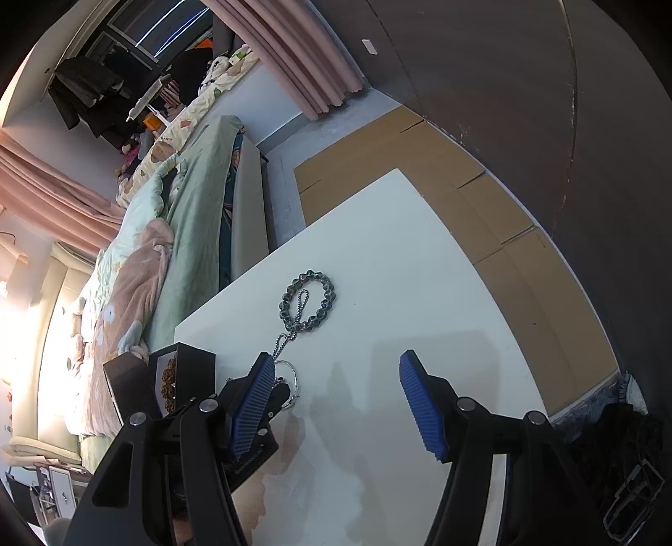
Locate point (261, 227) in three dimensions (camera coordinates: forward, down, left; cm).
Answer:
(96.9, -24.0, 29.1)

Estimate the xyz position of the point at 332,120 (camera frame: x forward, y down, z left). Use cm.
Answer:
(132.9, -101.2, 2.1)

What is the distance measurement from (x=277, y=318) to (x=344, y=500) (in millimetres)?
201

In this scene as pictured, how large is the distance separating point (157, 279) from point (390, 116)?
1.221 metres

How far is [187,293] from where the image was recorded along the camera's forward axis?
1.608 feet

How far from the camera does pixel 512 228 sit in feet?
1.935

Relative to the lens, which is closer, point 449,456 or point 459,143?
point 449,456

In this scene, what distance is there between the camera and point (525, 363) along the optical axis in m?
0.138

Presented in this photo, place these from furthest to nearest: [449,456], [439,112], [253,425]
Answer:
[439,112], [253,425], [449,456]

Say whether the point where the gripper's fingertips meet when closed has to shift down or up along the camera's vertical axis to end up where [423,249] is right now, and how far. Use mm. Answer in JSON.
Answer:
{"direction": "up", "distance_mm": 71}

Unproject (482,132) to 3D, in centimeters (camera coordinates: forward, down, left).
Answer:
(57.5, -46.4, -43.7)

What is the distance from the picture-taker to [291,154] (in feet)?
4.563

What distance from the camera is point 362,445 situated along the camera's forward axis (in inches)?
7.10

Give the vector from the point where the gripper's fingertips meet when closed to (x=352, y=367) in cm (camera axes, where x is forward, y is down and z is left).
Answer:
(8.4, 3.2, -1.3)

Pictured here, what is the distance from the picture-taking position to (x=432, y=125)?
897mm

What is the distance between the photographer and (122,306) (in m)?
0.486

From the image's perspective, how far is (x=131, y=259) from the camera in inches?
21.50

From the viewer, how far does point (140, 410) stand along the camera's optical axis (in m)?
0.104

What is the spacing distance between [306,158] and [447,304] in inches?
52.02

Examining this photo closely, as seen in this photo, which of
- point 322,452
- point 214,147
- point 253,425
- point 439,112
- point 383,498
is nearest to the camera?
point 253,425

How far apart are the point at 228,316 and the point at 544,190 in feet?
2.382

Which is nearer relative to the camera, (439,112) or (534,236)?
(534,236)

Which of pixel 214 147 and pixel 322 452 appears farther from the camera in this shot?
pixel 214 147

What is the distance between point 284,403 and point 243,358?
0.086m

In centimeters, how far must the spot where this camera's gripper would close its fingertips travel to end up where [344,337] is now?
10.0

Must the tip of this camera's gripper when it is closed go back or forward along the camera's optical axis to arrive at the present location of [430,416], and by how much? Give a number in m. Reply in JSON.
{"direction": "back", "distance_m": 0.053}

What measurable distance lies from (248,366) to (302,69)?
1526 mm
